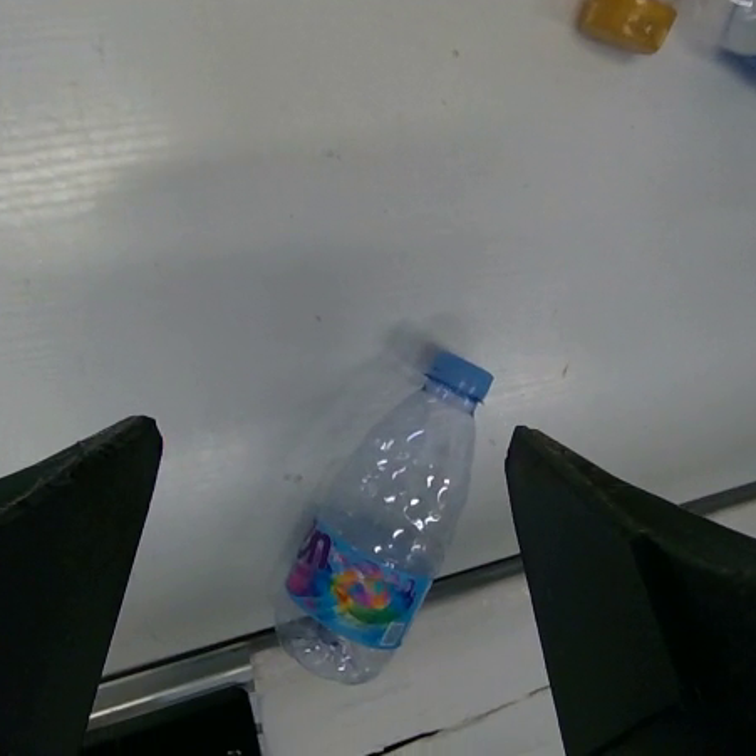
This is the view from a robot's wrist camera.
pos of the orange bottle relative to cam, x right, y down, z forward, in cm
(12.4, -15.8, 29.5)

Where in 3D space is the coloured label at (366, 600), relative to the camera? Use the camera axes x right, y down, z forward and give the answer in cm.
(0.4, 10.7, 29.2)

